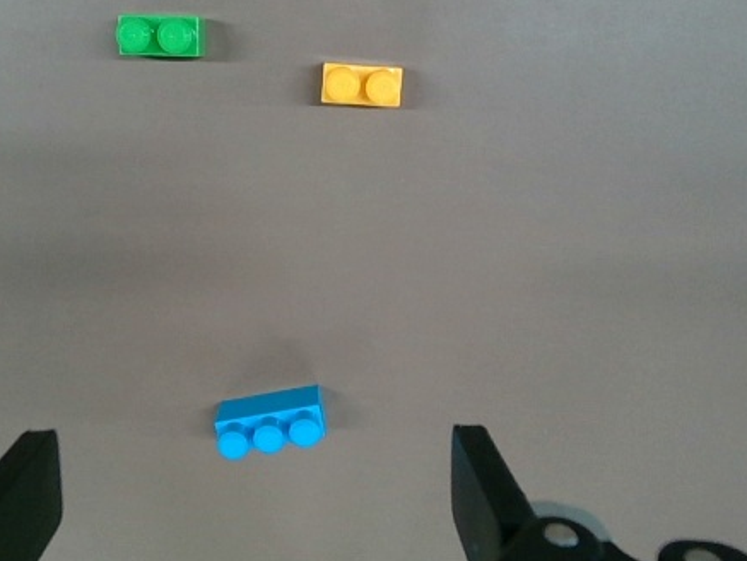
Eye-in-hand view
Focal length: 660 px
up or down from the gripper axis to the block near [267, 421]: down
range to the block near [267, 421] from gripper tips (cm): 44.5
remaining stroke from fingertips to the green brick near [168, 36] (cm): 35.2
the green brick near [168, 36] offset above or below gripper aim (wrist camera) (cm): up by 14.7
